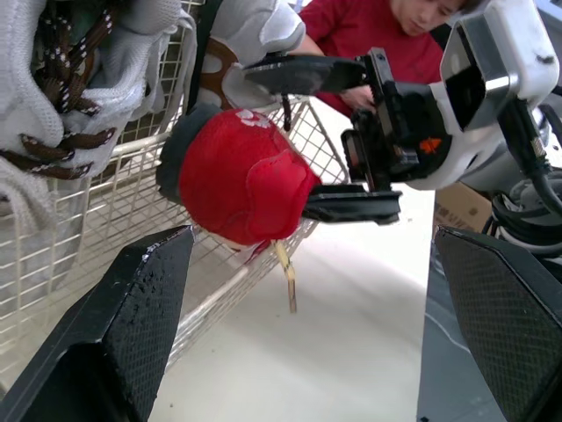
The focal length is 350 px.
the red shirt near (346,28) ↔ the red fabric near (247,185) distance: 94.0 cm.
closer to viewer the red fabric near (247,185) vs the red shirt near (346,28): The red fabric.
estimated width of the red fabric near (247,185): 5.6 cm.
